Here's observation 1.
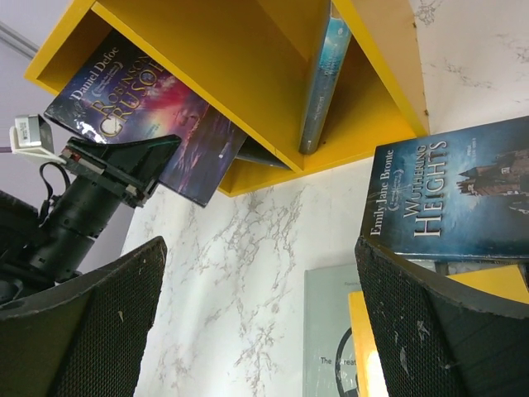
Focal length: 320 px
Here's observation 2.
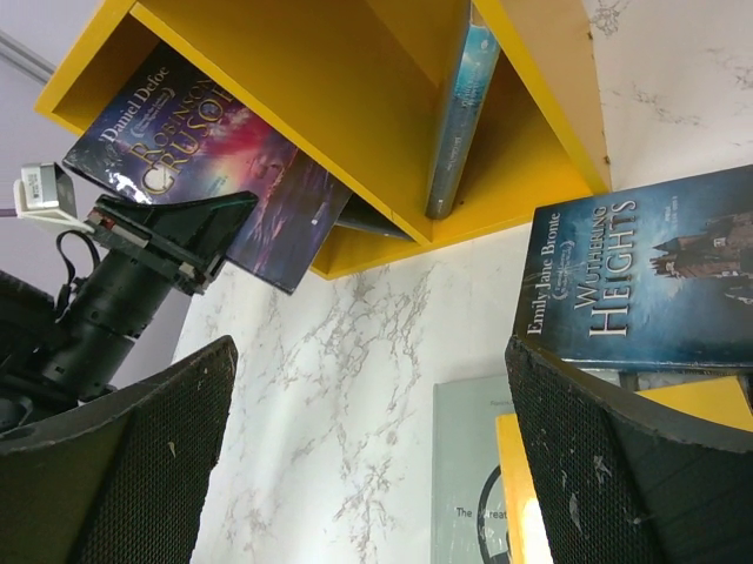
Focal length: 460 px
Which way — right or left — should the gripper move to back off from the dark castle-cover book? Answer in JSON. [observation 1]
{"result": "left"}
